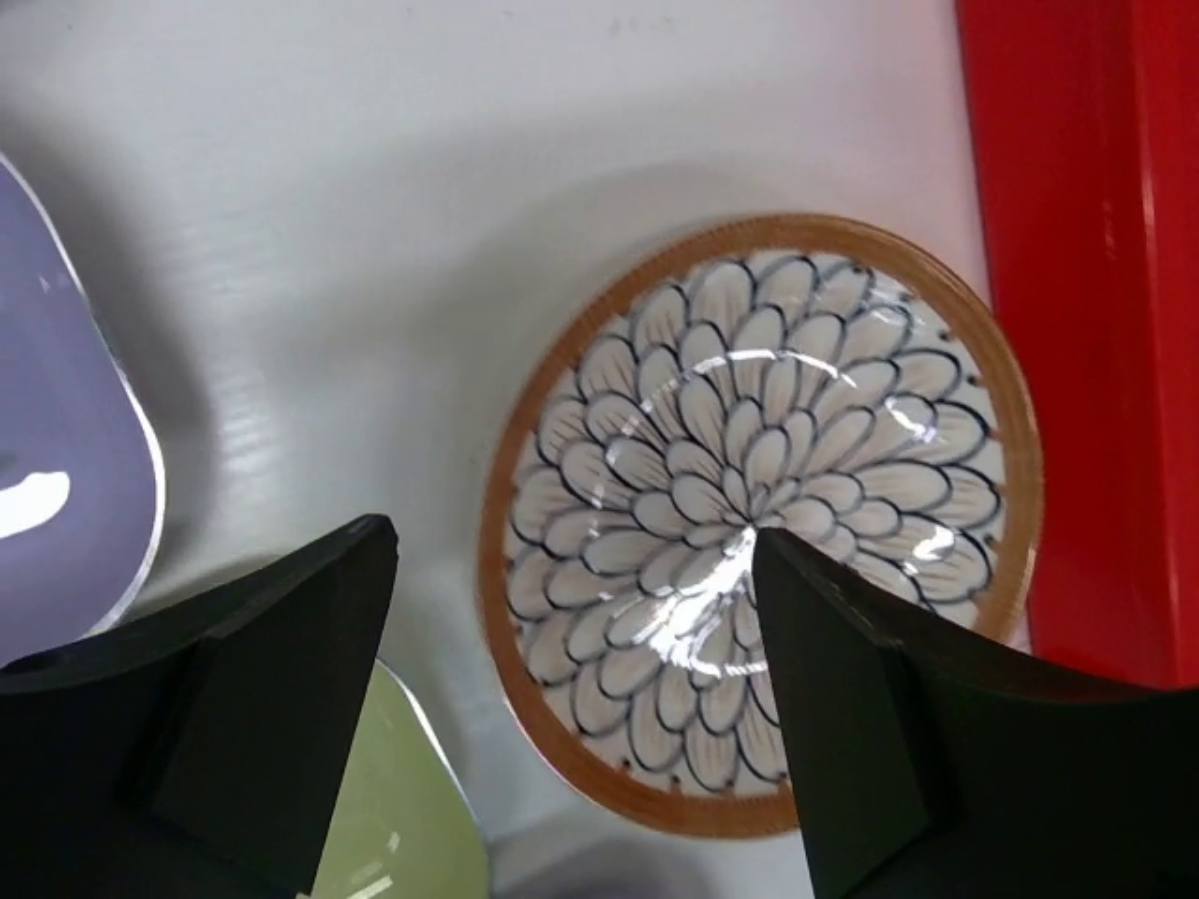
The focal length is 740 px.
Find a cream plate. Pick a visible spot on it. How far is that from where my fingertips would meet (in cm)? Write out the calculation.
Where the fingertips would meet: pixel (569, 538), depth: about 14.9 cm
Cream plate: pixel (793, 373), depth: about 26.1 cm
Forward = object depth - fingertip depth = 26.1 - 14.9 = 11.2 cm
Right of the fingertips: about 7.5 cm
Down from the fingertips: about -4.6 cm
Total distance = sqrt(forward^2 + right^2 + down^2) = sqrt(11.2^2 + 7.5^2 + (-4.6)^2) = 14.2 cm
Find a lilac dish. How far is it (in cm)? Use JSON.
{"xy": [81, 457], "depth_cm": 20.1}
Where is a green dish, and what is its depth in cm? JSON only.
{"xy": [405, 838], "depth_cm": 24.2}
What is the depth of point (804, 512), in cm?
27.4
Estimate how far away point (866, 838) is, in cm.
8.6
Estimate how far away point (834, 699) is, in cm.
9.7
